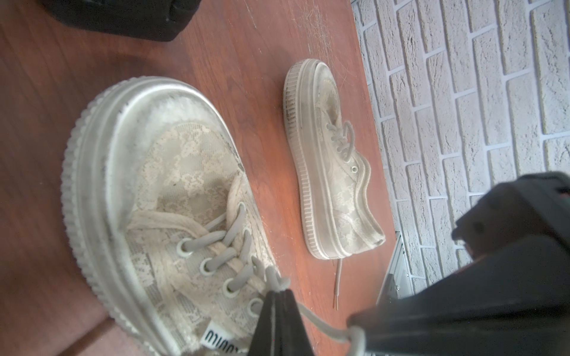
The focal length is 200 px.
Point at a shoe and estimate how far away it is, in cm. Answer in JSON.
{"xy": [341, 227], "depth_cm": 23.6}
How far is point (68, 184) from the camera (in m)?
0.089
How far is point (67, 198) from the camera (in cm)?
9.0
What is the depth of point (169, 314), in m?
0.094
